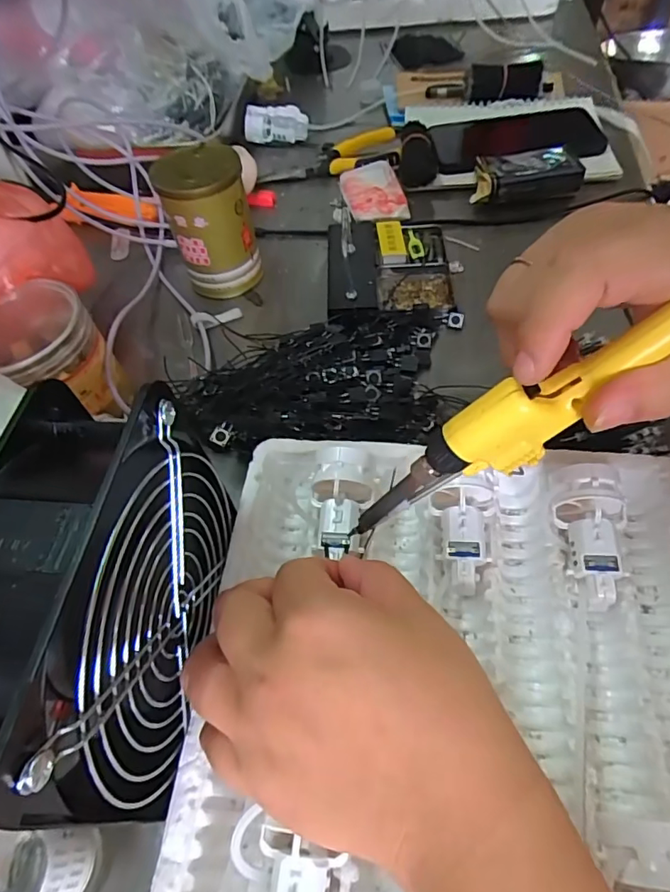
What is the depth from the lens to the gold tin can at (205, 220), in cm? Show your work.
Opposite edges: (192, 146), (225, 300)
Real size across the line of sight ≈ 12.8 cm
Apparent size = √((225 - 192)² + (300 - 146)²) = 157 px
Focal length ≈ 530 px
Depth = focal length · real size / apparent size = 530 · 12.8 / 157 = 43.2 cm
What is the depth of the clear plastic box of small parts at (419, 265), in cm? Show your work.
Opposite edges: (410, 226), (410, 310)
Real size across the line of sight ≈ 7.1 cm
Apparent size = 310 - 226 = 84 px
Depth = focal length · real size / apparent size = 530 · 7.1 / 84 = 44.8 cm
